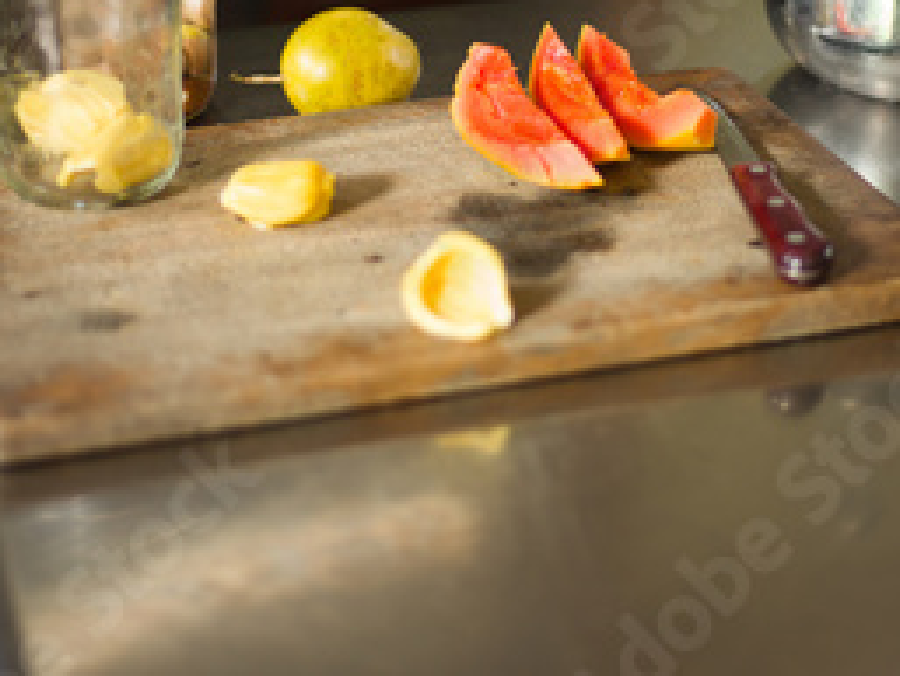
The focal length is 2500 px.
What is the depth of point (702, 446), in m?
0.84
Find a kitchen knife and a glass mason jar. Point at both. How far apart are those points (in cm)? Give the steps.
Kitchen knife: pixel (772, 208), depth: about 94.8 cm
Glass mason jar: pixel (78, 40), depth: about 96.8 cm
Offset across the image: about 27.5 cm
Depth offset = 96.8 - 94.8 = 2.0 cm
Total distance = sqrt(offset across the image^2 + depth offset^2) = sqrt(27.5^2 + 2.0^2) = 27.6 cm
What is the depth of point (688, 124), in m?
1.01
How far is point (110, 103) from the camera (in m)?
0.96
